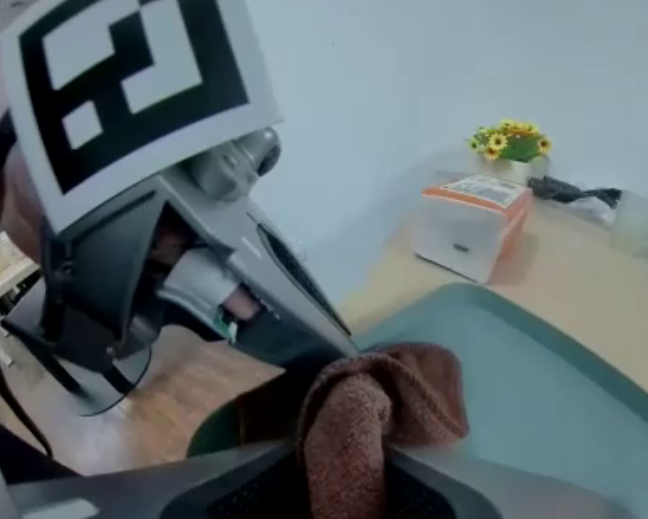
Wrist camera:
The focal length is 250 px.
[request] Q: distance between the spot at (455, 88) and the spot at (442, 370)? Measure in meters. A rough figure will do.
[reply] About 0.80 m
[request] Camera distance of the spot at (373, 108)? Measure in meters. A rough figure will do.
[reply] About 0.76 m
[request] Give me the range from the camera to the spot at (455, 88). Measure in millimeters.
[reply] About 619 mm
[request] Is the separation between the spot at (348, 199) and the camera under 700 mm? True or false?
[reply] False
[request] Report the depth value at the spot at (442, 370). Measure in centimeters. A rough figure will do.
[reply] About 14 cm
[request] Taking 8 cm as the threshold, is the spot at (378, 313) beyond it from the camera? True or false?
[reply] True
